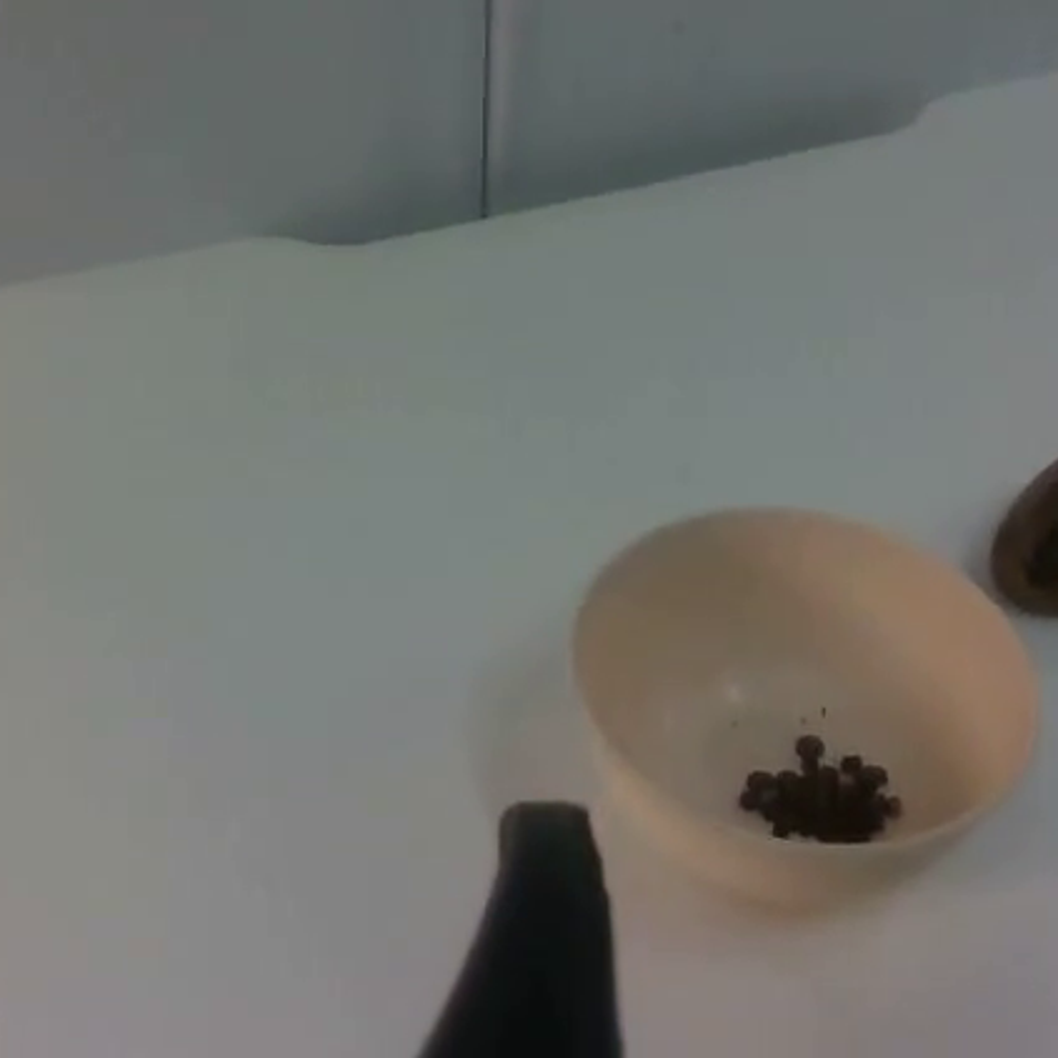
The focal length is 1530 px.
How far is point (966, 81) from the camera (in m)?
0.934
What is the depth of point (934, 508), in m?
0.650
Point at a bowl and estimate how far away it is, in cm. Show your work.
Pixel: (744, 631)
Opposite edges: (598, 757), (1016, 636)
Apparent size = sqrt((1016 - 598)^2 + (757 - 636)^2) = 435 px
Actual size: about 14.7 cm
Depth = focal length * actual size / apparent size = 1530 * 14.7 / 435 = 51.7 cm
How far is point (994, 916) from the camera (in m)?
0.502
